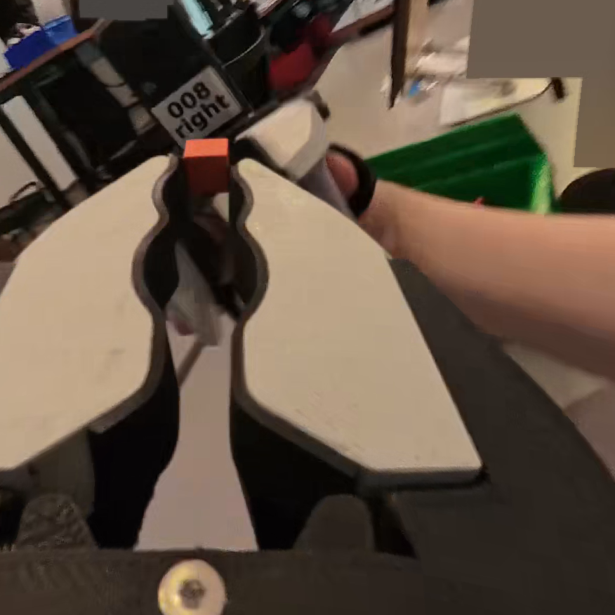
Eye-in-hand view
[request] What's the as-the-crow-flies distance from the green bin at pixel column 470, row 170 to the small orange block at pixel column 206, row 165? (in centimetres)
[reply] 55.9
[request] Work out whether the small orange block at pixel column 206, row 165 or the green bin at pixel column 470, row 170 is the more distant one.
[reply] green bin
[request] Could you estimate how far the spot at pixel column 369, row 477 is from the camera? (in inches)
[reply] 2.8
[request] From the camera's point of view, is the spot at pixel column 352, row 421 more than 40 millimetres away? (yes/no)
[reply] Yes.
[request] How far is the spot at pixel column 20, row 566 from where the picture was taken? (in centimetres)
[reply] 5.3
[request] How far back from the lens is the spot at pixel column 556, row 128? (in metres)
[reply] 0.790
